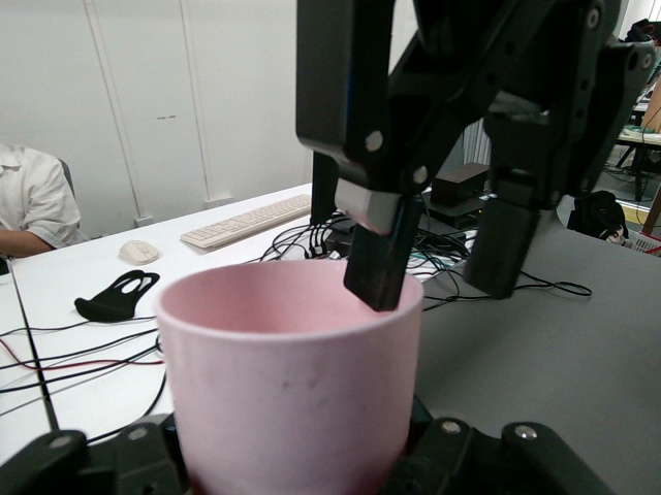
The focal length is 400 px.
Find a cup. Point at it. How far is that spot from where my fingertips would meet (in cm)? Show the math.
Where the fingertips would meet: at (308, 402), depth ≈ 16.4 cm
Cup: at (294, 383), depth ≈ 7.7 cm
Forward = object depth - fingertip depth = 7.7 - 16.4 = -8.7 cm
Right of the fingertips ≈ 0.3 cm
Down from the fingertips ≈ -3.7 cm
Straight-line distance = sqrt(forward^2 + right^2 + down^2) = sqrt((-8.7)^2 + 0.3^2 + (-3.7)^2) = 9.5 cm
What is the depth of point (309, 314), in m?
0.140
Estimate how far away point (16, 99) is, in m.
1.623
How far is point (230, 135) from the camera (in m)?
2.297
